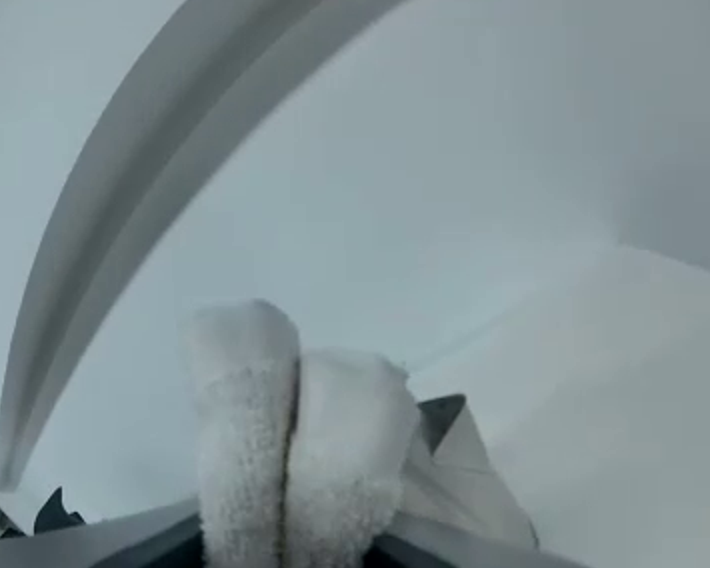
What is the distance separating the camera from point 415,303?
55.3 centimetres

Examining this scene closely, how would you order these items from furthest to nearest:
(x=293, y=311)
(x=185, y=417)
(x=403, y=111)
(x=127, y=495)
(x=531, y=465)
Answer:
(x=127, y=495) > (x=185, y=417) > (x=293, y=311) > (x=403, y=111) > (x=531, y=465)

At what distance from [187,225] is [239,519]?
0.591 metres

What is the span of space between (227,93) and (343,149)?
8.83 inches

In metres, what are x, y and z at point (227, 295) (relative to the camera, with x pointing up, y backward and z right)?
(-0.017, -0.570, -0.255)

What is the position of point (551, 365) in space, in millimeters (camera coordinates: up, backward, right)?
(-96, -379, 266)

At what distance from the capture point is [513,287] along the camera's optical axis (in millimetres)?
534

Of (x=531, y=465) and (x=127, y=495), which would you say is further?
(x=127, y=495)

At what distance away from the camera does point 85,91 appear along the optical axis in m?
0.330

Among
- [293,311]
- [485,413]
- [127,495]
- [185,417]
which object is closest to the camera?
[485,413]

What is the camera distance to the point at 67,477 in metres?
0.905

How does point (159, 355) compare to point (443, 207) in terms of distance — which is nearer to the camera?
point (443, 207)

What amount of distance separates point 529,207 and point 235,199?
497 mm

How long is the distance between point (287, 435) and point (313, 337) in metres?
0.523

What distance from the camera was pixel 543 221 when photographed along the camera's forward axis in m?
0.500

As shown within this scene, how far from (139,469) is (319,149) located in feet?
3.896

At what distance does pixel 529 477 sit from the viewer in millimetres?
266

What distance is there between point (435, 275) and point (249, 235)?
0.336 metres

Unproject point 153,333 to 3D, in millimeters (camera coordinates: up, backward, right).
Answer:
(-106, -610, -481)

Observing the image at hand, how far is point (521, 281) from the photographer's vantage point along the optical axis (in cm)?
53.1

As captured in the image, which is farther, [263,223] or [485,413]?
[263,223]

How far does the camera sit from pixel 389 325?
56.7cm

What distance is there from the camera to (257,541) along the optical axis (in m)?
0.050
